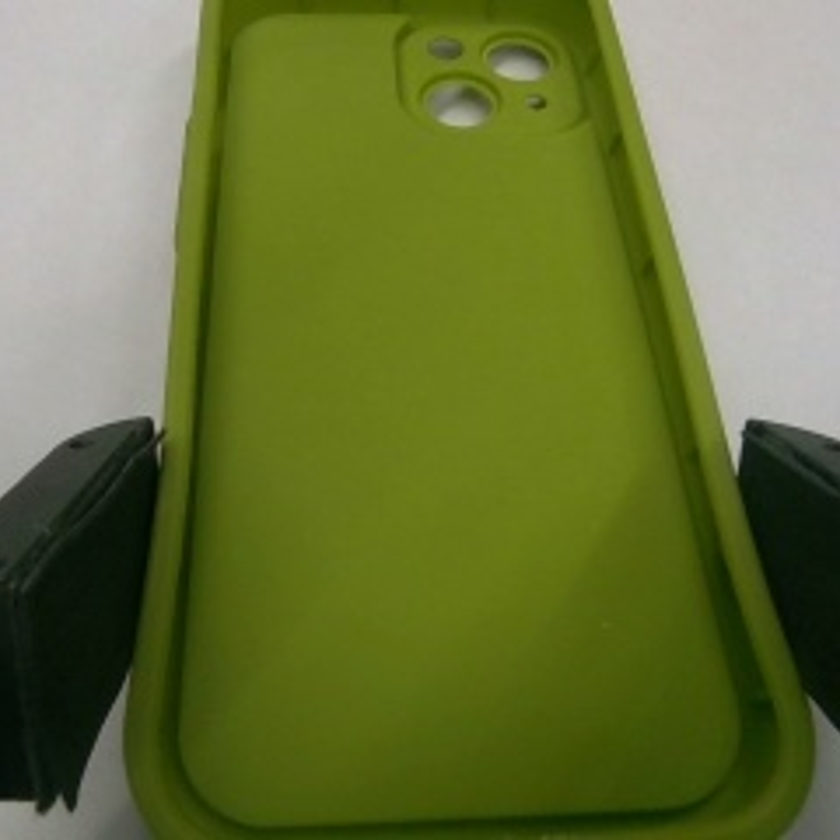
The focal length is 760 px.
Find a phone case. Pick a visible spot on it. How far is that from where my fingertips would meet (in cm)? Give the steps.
Where the fingertips would meet: at (434, 463), depth ≈ 11.2 cm
Phone case: at (463, 652), depth ≈ 8.5 cm
Forward = object depth - fingertip depth = 8.5 - 11.2 = -2.7 cm
Right of the fingertips ≈ 0.1 cm
Down from the fingertips ≈ 2.0 cm
Straight-line distance = sqrt(forward^2 + right^2 + down^2) = sqrt((-2.7)^2 + 0.1^2 + 2.0^2) = 3.4 cm
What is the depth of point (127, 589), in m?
0.080
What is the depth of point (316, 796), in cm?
7.8
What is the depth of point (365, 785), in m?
0.078
